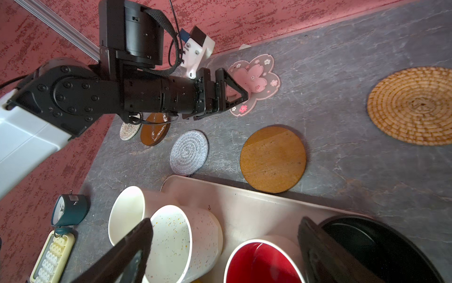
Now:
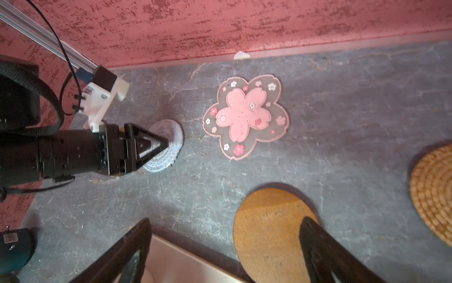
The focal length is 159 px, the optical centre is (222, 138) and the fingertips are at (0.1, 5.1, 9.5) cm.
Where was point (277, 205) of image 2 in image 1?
[272, 136]
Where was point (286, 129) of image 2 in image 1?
[278, 88]
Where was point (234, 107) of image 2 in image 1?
[239, 81]
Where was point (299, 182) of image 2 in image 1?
[288, 121]
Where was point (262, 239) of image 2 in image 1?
[261, 160]
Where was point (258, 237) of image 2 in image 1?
[258, 160]
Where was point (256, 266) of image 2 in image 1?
[257, 179]
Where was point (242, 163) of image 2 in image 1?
[246, 117]
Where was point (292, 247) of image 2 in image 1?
[283, 161]
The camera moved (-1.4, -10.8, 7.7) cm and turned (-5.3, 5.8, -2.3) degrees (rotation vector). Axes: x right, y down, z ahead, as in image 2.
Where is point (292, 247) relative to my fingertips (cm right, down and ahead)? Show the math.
Same point in image 1: (283, 161)
Lens distortion: small
Corrected for the turn = (283, 161) rotated by (5.3, -5.8, 2.3) degrees = (264, 148)
Shift in y = 148 − 247 = -99 px
Pixels from centre = 148 − 138 = 10 px
Depth = (focal length × move down − pixels from centre × move ahead) ÷ shift = (159 × (-10.8) − 10 × 7.7) ÷ (-99) = (-1717.2 − 77) ÷ (-99) = -1794.2 ÷ (-99) = 18.1 cm
Right of the camera ≈ 8.0 cm
Down from the camera ≈ 11.6 cm
From the fingertips = (right, down, depth) − fingertips = (8.0, 11.6, 18.1) − (0.1, 5.1, 9.5) = (7.9, 6.5, 8.6) cm
Between the fingers? no
